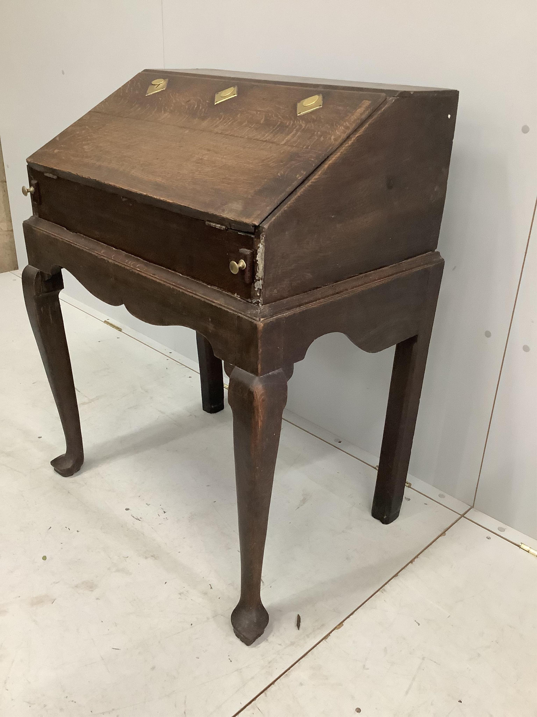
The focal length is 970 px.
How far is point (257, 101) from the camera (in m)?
1.883
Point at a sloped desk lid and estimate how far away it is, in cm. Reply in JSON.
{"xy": [208, 141], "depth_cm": 184.7}
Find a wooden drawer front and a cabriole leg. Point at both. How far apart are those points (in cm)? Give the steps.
Wooden drawer front: pixel (145, 232), depth ≈ 185.4 cm
Cabriole leg: pixel (253, 483), depth ≈ 177.1 cm
Offset in the image plane ≈ 51.6 cm
Depth offset = 185.4 - 177.1 = 8.3 cm
Distance = √(offset in the image plane² + depth offset²) = √(51.6² + 8.3²) = 52.3 cm
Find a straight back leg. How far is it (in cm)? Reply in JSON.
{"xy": [403, 411], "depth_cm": 213.7}
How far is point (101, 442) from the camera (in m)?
2.584
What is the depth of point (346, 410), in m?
2.566
